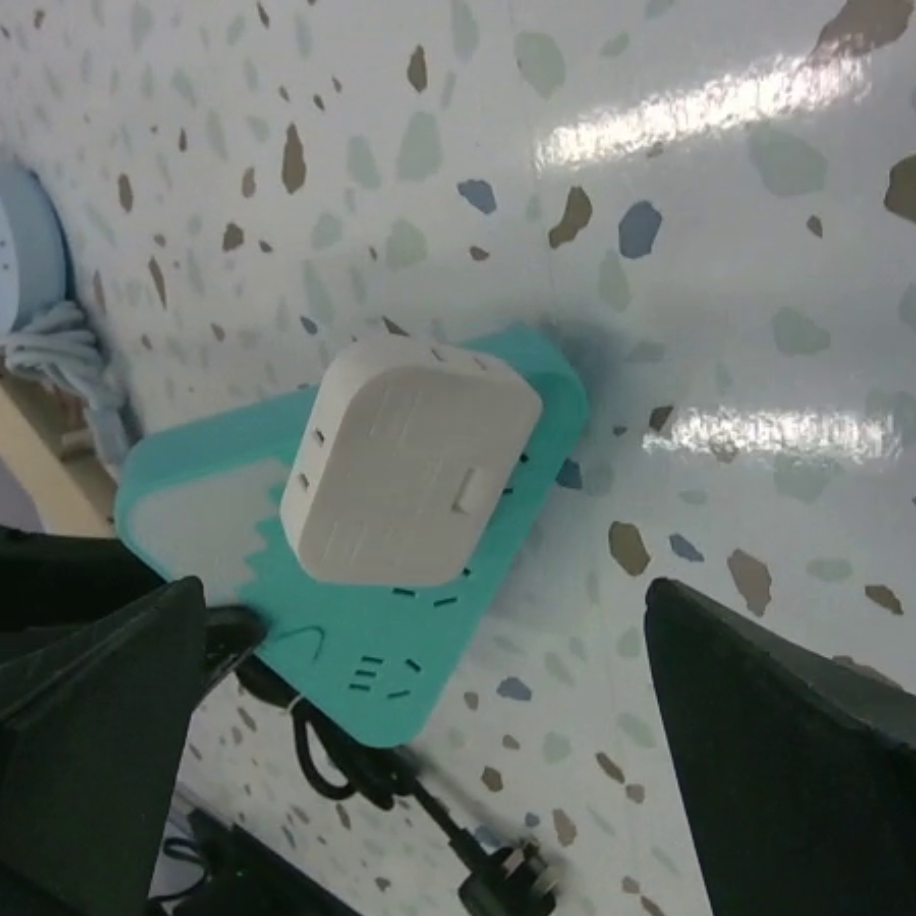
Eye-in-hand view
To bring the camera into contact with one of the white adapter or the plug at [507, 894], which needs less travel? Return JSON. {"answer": "the white adapter"}
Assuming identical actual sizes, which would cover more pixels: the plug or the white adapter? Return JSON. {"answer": "the white adapter"}
